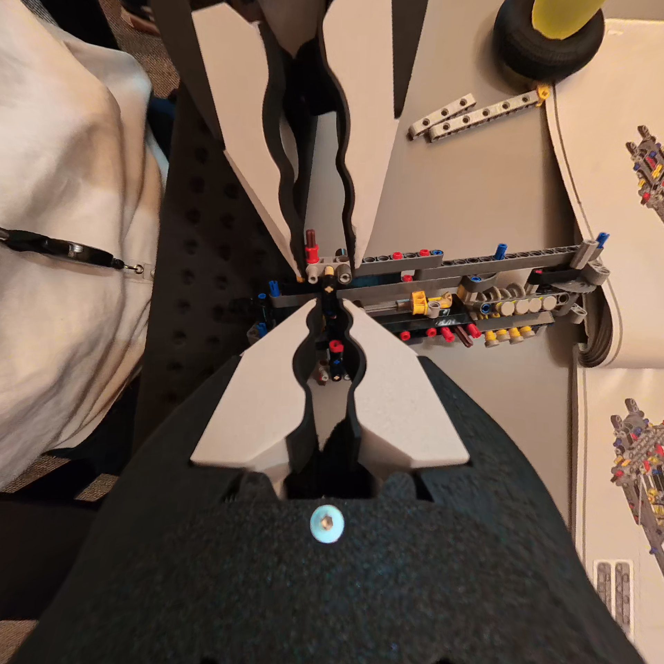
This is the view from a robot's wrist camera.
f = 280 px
1. Compared with the spot at (618,209), is the spot at (353,431) farther from the camera? Write 1 for yes and 0 for no.
0
2. How far apart are the spot at (549,82) and the spot at (148,612) in real space, point to point? I need it in cm. No need to be exact.
Approximately 35 cm.
3. Give me the depth of the spot at (310,477). I need it in cm. No need to be exact.
The spot at (310,477) sits about 21 cm away.
4. Work out how far the spot at (201,34) is from the camera's viewpoint. I need it in cm. No need to be exact.
About 10 cm from the camera.
5. Camera-to-spot at (148,612) range? I need it in cm. No need to be exact.
About 4 cm.
6. What's the camera depth reading for the spot at (490,371)? I need it in cm. No need to be exact.
Around 22 cm.
